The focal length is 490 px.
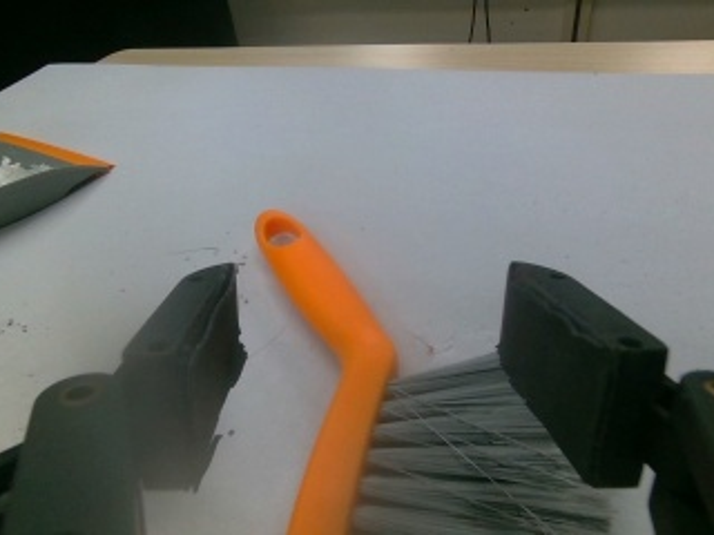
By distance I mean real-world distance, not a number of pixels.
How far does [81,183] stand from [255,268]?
18.1 cm

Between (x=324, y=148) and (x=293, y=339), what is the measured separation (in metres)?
0.15

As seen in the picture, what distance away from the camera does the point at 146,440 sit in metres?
0.07

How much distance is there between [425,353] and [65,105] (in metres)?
0.45

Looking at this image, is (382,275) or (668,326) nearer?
(668,326)

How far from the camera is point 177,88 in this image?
425 millimetres

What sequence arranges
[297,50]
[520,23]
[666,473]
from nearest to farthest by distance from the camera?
[666,473] < [297,50] < [520,23]

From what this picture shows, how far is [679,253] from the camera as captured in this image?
7.70 inches

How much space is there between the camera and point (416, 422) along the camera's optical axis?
14.3 centimetres

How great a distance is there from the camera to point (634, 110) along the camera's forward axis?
0.902 ft

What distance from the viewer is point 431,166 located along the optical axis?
0.27m

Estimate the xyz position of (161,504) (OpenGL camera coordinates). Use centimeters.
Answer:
(-6.2, -7.6, -15.1)

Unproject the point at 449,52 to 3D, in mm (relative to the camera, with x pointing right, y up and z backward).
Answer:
(81, 190, -432)

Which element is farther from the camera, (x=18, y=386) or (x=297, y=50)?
(x=297, y=50)

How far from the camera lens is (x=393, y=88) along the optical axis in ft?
1.14

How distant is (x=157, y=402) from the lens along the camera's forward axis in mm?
69

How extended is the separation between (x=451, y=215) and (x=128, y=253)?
17.0 cm
